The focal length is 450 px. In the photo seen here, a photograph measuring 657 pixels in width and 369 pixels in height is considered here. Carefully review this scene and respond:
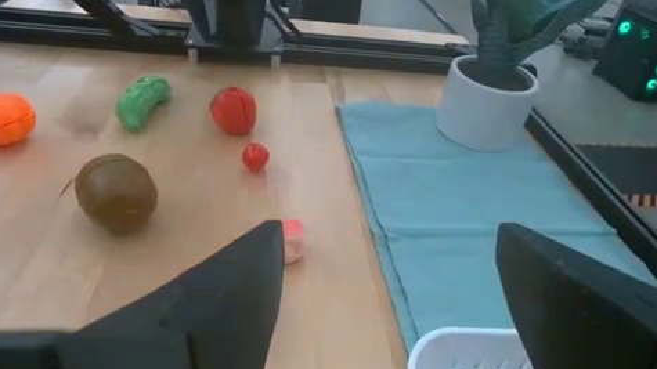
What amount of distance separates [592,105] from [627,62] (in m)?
0.55

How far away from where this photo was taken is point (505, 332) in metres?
0.20

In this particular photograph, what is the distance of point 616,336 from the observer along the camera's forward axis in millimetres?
63

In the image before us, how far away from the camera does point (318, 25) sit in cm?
74.8

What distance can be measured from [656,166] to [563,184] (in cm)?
221.0

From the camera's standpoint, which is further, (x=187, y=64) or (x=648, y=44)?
(x=648, y=44)

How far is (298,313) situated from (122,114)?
27.4 cm

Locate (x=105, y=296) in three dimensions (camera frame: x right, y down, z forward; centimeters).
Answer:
(-14.3, 7.2, 29.5)

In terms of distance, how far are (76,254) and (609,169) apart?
234.7cm

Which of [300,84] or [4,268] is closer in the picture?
[4,268]

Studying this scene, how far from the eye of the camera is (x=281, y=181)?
0.41 m

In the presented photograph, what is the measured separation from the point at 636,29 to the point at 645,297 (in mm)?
3553

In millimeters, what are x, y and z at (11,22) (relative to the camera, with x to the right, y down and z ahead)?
(-401, -205, 577)

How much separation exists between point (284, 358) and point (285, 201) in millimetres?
148

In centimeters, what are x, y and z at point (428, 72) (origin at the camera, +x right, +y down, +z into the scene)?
(14.7, -16.5, 65.5)

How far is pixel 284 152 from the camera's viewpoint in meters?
0.45

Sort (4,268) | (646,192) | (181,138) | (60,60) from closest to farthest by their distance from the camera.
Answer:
1. (4,268)
2. (181,138)
3. (60,60)
4. (646,192)

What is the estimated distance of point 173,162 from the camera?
0.42 metres

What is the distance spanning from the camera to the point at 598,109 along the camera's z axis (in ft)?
8.64

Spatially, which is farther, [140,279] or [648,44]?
[648,44]

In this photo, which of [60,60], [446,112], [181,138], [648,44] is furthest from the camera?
[648,44]

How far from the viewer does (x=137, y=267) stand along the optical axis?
31.6 cm

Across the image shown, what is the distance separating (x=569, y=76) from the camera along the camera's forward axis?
3.01m
